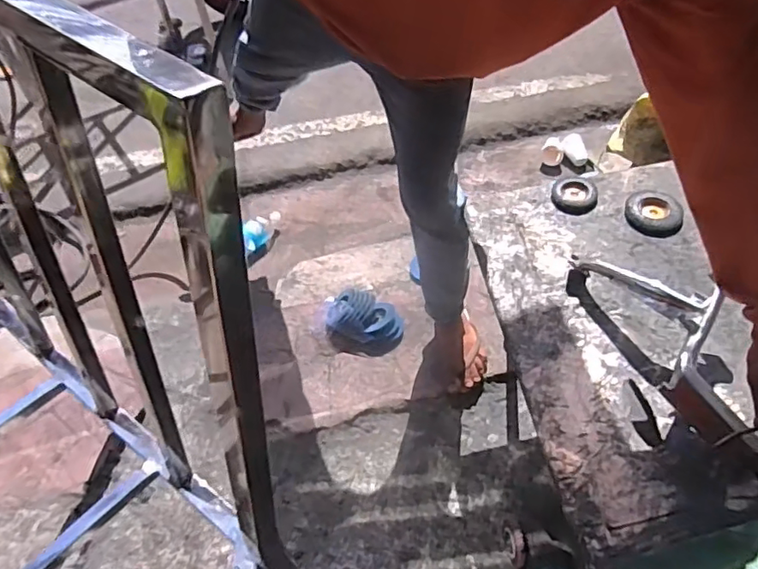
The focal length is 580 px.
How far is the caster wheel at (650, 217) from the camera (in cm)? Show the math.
Edge pixels: (624, 214), (684, 214)
Actual size ≈ 10.9 cm
Size in pixels = 684 − 624 = 60 px
Depth = focal length × actual size / size in pixels = 580 × 10.9 / 60 = 105.4 cm
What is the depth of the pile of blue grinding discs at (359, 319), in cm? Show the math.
Edge pixels: (325, 310), (404, 327)
Actual size ≈ 18.7 cm
Size in pixels = √((404 − 325)² + (327 − 310)²) = 81 px
Depth = focal length × actual size / size in pixels = 580 × 18.7 / 81 = 133.9 cm
